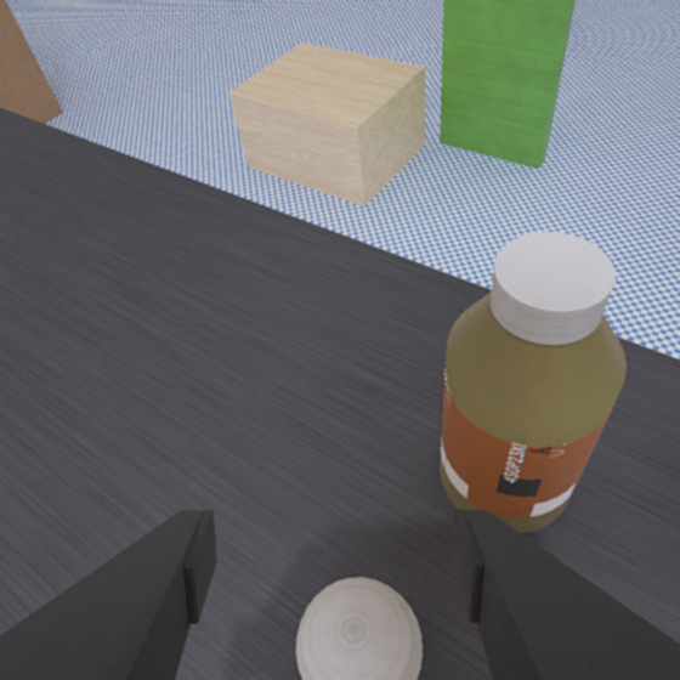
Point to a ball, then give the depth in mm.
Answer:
(358, 634), 167 mm

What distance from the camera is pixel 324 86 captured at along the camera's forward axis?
168.2 cm

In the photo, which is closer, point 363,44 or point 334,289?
point 334,289

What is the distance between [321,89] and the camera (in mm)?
1675

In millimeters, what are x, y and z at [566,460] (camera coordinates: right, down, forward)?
(71, 38, 177)

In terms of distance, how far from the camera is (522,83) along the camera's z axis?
1.592 meters

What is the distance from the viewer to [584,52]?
2184mm

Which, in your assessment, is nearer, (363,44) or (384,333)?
(384,333)

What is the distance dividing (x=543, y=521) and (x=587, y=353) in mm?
90

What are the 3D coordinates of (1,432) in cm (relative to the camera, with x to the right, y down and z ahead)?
(-16.6, 4.5, 27.8)

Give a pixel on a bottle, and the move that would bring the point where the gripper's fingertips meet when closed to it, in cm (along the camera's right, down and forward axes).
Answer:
(530, 380), offset (5.3, -2.4, 5.3)

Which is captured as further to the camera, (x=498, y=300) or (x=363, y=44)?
(x=363, y=44)

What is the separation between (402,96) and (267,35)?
1.287 meters

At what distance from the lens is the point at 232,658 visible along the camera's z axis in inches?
8.00

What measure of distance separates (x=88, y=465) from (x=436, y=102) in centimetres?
208.3

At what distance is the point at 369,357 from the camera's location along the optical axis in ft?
0.929

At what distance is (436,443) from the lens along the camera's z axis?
249mm

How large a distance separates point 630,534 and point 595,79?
88.50 inches

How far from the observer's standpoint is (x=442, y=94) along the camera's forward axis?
176.3cm
